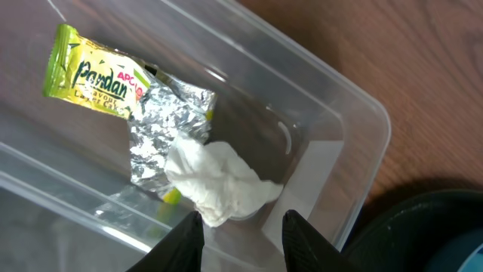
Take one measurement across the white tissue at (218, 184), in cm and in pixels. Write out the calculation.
Actual span ~ 8.3 cm
Edge pixels: (170, 148), (253, 211)
Apparent span = sqrt((253 - 170)**2 + (211 - 148)**2) = 104 px
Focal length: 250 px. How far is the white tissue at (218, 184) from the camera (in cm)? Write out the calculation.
Distance = focal length * actual span / apparent span = 250 * 8.3 / 104 = 20.0 cm
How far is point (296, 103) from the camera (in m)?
0.201
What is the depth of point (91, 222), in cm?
11.2
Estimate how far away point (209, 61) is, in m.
0.223
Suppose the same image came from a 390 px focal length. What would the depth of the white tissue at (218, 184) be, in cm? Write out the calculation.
Distance = focal length * actual span / apparent span = 390 * 8.3 / 104 = 31.1 cm
